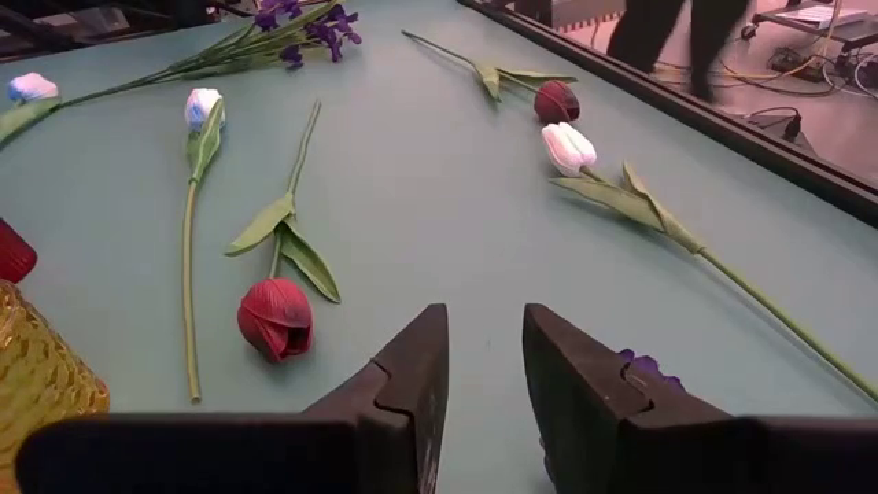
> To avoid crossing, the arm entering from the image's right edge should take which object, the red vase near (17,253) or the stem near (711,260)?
The stem
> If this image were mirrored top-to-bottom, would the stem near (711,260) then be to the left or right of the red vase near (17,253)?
Right
